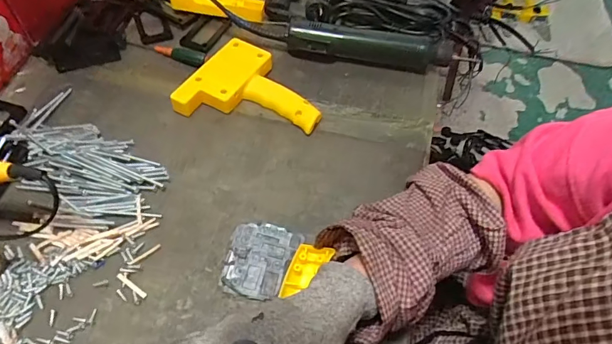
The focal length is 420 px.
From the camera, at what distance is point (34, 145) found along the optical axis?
0.449m

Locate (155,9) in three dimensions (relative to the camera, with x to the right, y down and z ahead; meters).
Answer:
(-0.210, -0.227, 0.590)

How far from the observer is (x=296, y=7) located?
60.2 cm

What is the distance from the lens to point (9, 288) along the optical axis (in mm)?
368

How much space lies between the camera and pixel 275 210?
431 millimetres

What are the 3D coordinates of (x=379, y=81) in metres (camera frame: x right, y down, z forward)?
(0.094, -0.117, 0.544)

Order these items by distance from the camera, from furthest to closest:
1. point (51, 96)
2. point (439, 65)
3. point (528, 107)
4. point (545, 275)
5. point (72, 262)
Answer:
point (528, 107), point (439, 65), point (51, 96), point (72, 262), point (545, 275)

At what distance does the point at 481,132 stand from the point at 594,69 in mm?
656

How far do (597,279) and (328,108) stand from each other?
13.03 inches

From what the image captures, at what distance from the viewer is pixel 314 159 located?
1.530ft

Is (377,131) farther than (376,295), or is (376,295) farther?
(377,131)

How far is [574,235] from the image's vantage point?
0.300m

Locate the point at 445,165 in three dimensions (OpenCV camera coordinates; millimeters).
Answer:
(139, -7, 421)

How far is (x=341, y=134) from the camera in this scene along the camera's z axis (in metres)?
0.494

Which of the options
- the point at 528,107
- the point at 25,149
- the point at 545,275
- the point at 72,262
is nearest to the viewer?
the point at 545,275

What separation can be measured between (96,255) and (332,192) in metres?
0.236

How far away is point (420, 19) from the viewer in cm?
56.6

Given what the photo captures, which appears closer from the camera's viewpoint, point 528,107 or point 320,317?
point 320,317

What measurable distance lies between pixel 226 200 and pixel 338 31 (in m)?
0.265

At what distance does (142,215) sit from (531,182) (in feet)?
1.182

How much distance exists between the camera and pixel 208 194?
0.442 metres

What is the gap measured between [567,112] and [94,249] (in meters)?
1.700

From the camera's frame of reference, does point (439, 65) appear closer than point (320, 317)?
No
